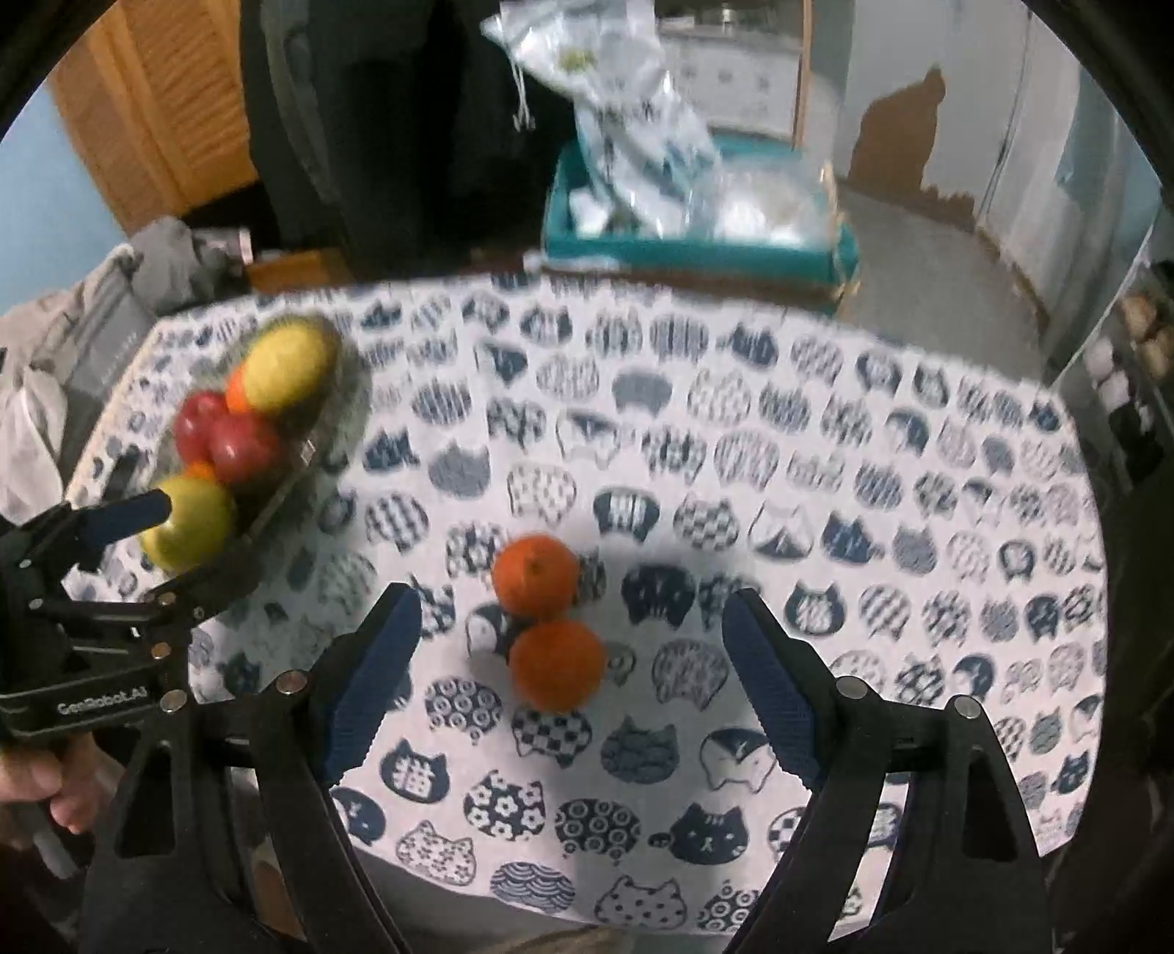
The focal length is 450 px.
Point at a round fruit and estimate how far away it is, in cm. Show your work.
Pixel: (536, 571)
Opposite edges: (491, 576), (577, 576)
Apparent size = 577 - 491 = 86 px
Actual size ≈ 4.2 cm
Distance from the camera = focal length * actual size / apparent size = 450 * 4.2 / 86 = 22.0 cm
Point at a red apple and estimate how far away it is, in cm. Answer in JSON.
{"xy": [202, 409], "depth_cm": 29.1}
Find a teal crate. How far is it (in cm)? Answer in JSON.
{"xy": [792, 266], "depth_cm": 40.0}
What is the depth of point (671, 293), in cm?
31.5
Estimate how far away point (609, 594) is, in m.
0.24
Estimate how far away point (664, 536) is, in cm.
25.7
